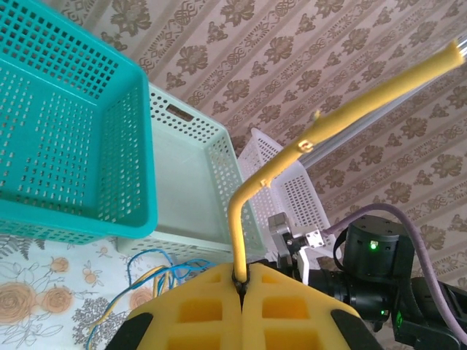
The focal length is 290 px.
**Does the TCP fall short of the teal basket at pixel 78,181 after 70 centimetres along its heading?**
No

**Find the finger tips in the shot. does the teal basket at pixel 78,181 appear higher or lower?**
Higher

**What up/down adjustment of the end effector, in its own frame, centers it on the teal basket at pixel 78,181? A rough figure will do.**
Down by 0.11 metres

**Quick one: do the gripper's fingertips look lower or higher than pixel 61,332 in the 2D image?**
Higher

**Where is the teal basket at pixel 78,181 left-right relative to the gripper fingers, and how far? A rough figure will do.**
Left by 0.23 metres

